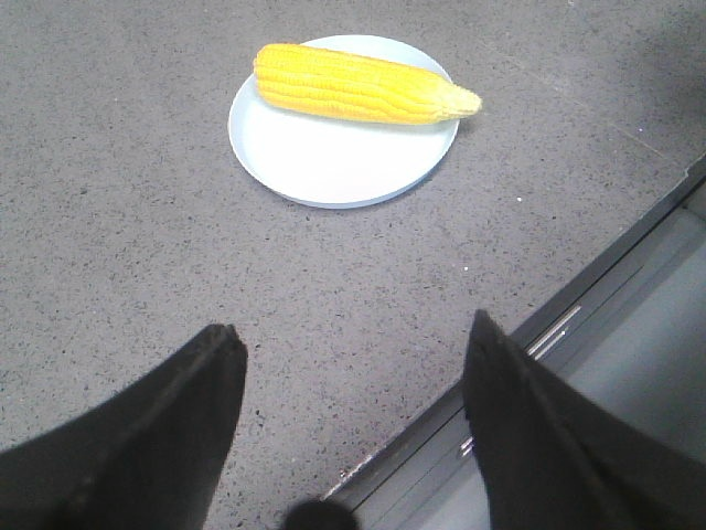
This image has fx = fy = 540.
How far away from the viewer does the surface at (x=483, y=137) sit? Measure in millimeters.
427 millimeters

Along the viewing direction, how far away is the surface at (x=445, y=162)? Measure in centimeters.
41.6 centimeters

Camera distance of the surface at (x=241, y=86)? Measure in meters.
0.480 meters

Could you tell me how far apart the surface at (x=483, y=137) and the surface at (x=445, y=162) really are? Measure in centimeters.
4.0 centimeters

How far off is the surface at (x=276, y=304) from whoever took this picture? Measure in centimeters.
36.1 centimeters

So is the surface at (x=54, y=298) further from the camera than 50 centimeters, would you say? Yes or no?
No

